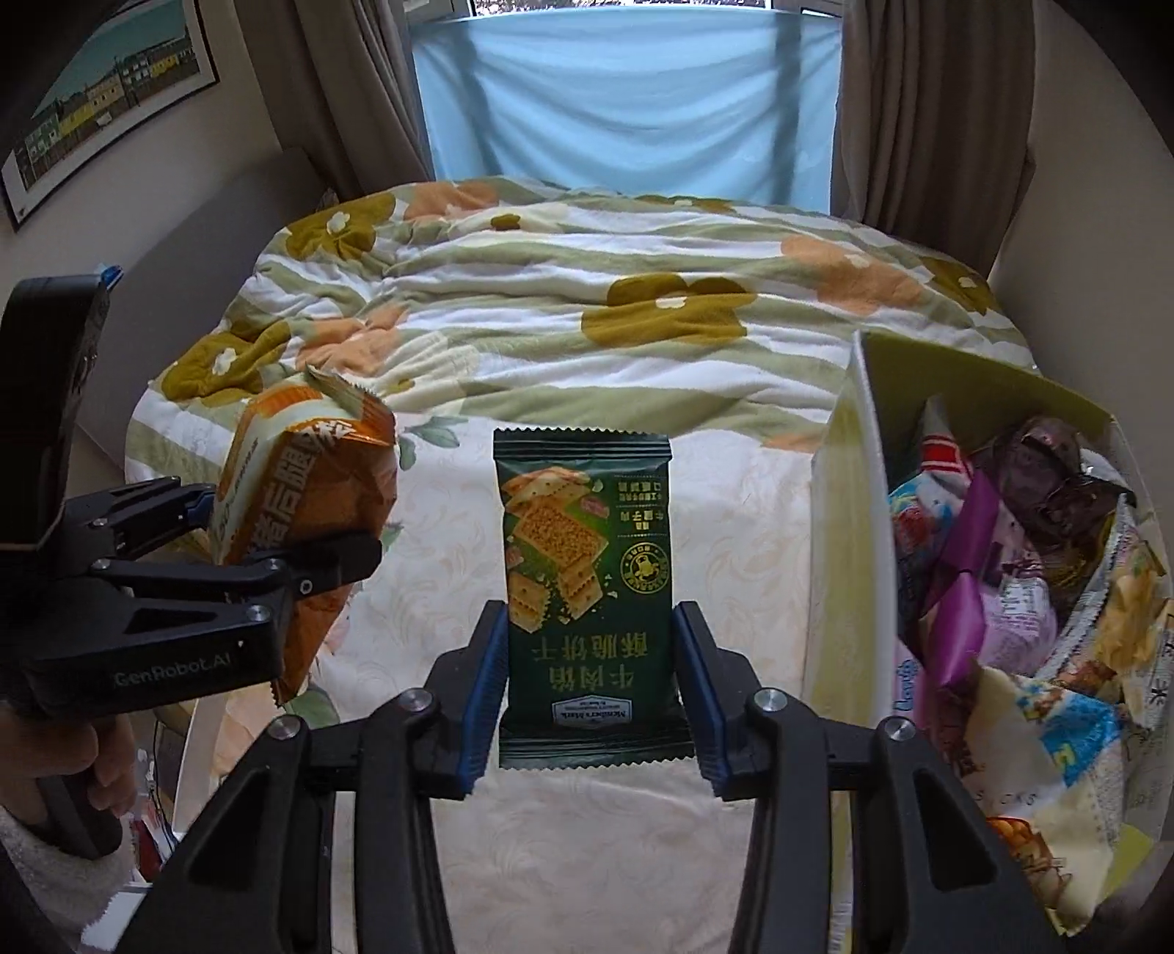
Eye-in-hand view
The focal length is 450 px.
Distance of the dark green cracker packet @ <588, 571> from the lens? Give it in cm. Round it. 11 centimeters
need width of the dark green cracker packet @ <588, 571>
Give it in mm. 41 millimeters
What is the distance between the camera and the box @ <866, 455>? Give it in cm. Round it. 17 centimeters
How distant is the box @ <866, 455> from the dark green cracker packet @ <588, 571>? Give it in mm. 135 millimeters
